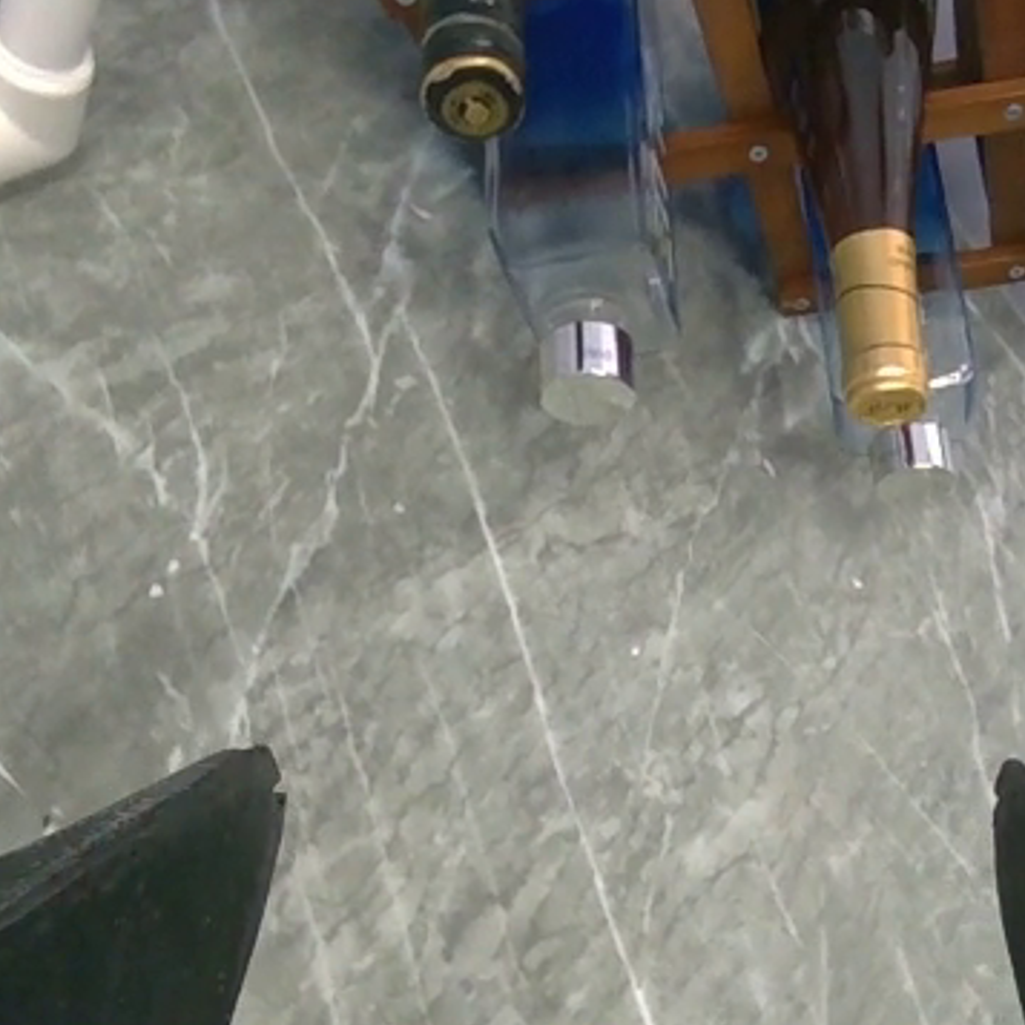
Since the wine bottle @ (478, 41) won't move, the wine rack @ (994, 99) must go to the left in the image to meet it.
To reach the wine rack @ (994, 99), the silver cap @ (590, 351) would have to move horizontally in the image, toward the right.
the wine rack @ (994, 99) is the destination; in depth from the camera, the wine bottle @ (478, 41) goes farther
